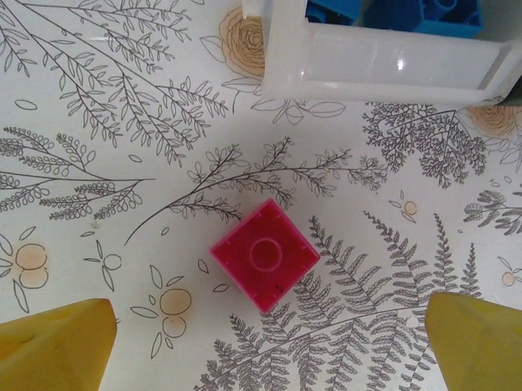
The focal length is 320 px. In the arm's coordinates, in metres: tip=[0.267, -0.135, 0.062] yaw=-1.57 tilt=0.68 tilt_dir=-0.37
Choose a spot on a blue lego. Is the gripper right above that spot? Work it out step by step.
Blue lego: pixel (449, 18)
Spot straight below the gripper: (248, 298)
Gap right in the picture ≈ 0.088 m
Gap up in the picture ≈ 0.120 m
Picture right, in the arm's axes = (cos(yaw), sin(yaw)) = (cos(-1.57), sin(-1.57)) = (0.001, -1.000)
Picture up, in the arm's axes = (-sin(yaw), cos(yaw)) = (1.000, 0.001)
Move = gap right × picture right + gap up × picture up = 0.088 × (0.001, -1.000) + 0.120 × (1.000, 0.001) = (0.120, -0.088) m
Target = tip + move = (0.267, -0.135) + (0.120, -0.088) = (0.387, -0.223) m
Length of the move = √(0.120² + (-0.088)²) = 0.149 m
Lined up (within 0.02 m)? 0.149 ≥ 0.02, so no
